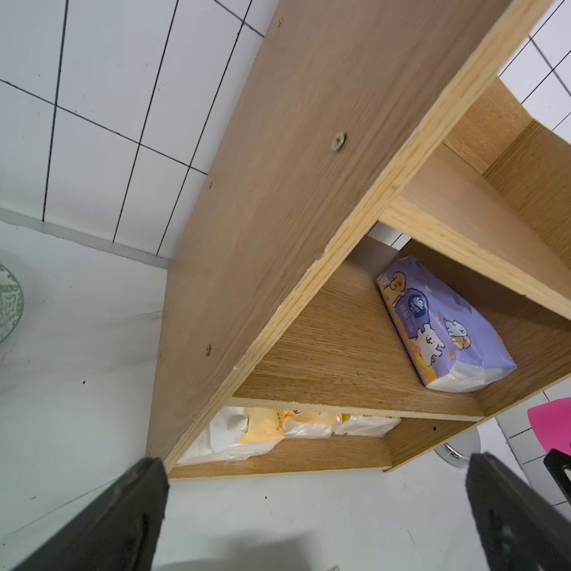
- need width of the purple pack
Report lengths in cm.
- 8.1 centimetres
